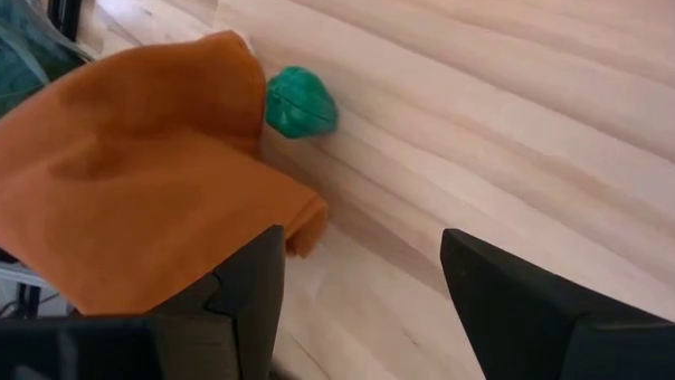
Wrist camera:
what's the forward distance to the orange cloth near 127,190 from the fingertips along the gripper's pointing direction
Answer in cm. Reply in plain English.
Roughly 6.8 cm ahead of the tips.
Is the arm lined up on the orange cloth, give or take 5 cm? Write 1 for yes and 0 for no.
0
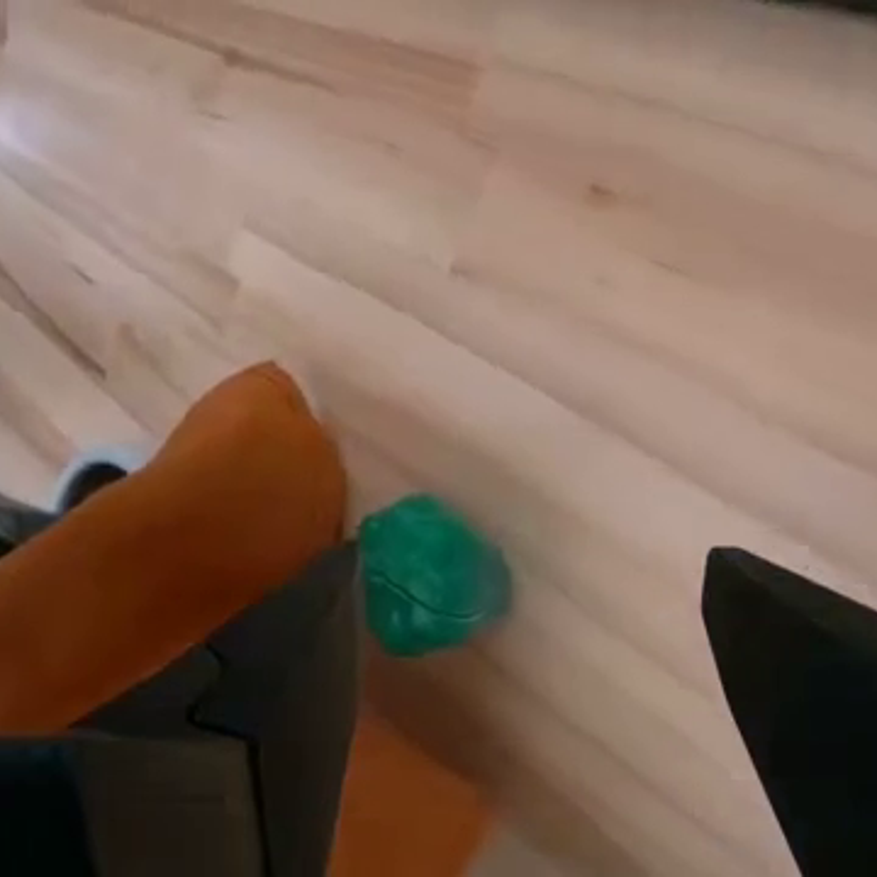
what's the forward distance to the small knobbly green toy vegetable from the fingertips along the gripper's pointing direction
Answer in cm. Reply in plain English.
Roughly 11.8 cm ahead of the tips.
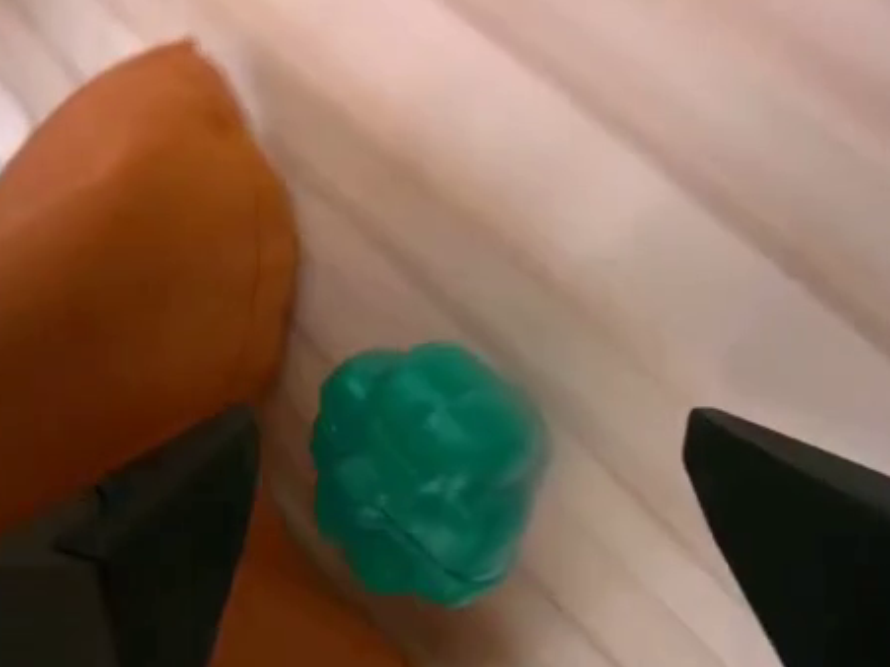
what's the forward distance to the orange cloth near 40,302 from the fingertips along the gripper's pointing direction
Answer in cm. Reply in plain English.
Roughly 0.8 cm ahead of the tips.
